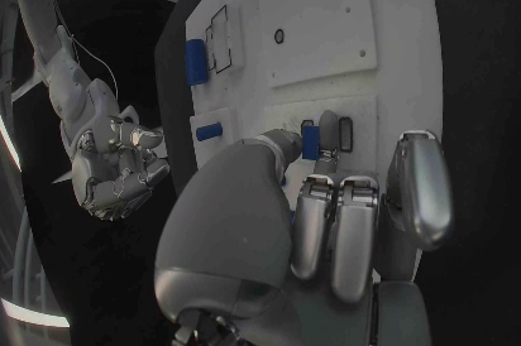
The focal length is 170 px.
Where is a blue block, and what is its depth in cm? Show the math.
Pixel: (196, 57)
Edges: (195, 39), (197, 83)
Apparent size = sqrt((197 - 195)^2 + (83 - 39)^2) = 44 px
Actual size: about 5.9 cm
Distance = focal length * actual size / apparent size = 170 * 5.9 / 44 = 22.8 cm
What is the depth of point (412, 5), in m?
0.08
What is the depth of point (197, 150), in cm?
31.4
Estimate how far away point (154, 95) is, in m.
1.21
